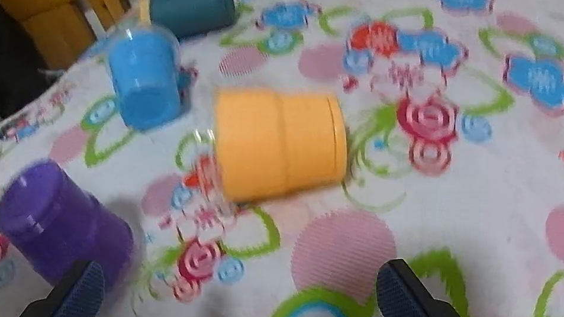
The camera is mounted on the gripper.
If I'm looking into the lens and want the purple cup located at (56, 223) moved next to the blue cup located at (145, 52), do I move it to my right or left?
(A) right
(B) left
-> (B)
To blur out the purple cup located at (56, 223) for privacy, which half of the image should I blur, left or right?
(A) right
(B) left
-> (B)
If the blue cup located at (145, 52) and the orange cup located at (276, 144) swapped places, would the blue cup located at (145, 52) end up farther left in the picture?
(A) yes
(B) no
-> (B)
